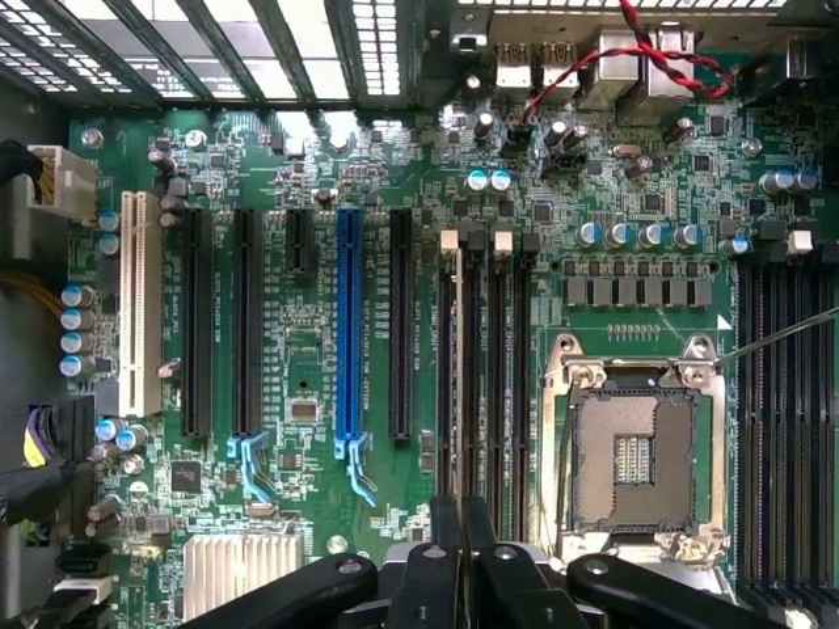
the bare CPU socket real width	0.049 meters
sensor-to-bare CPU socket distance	0.211 meters
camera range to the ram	0.209 meters
